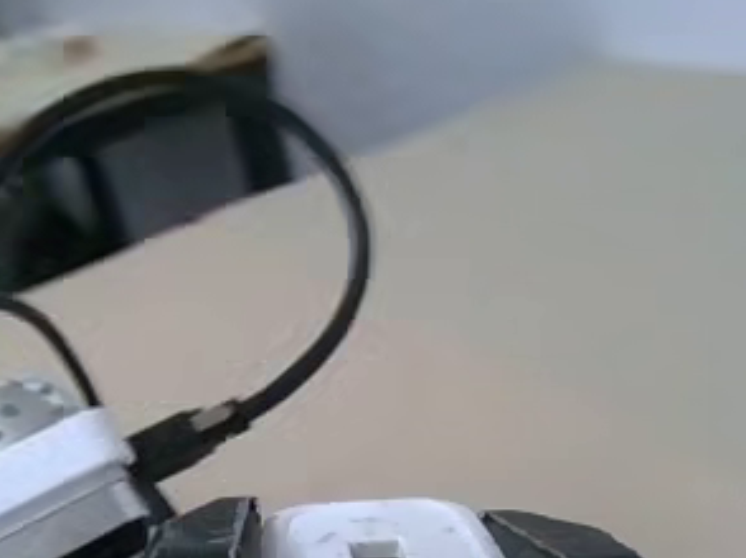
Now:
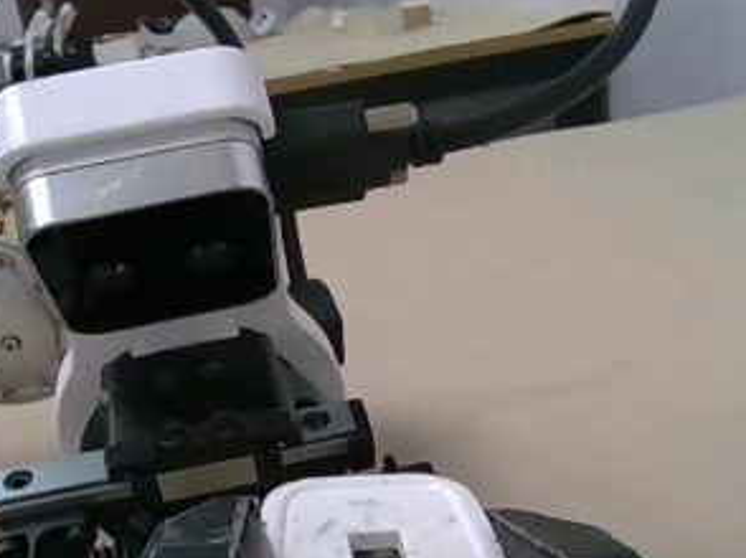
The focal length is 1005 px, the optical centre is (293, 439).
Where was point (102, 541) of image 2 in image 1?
out of view
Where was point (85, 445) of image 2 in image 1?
out of view
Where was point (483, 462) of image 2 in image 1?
out of view
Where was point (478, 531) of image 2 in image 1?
on the gripper
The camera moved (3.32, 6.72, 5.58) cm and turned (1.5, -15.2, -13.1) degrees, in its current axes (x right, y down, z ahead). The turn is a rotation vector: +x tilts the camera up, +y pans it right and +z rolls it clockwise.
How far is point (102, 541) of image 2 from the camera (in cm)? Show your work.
Match in image 1: out of view, so can't triangulate
Estimated depth ≈ 20.3 cm
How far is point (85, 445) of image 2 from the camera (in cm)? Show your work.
Match in image 1: out of view, so can't triangulate
Estimated depth ≈ 22.4 cm
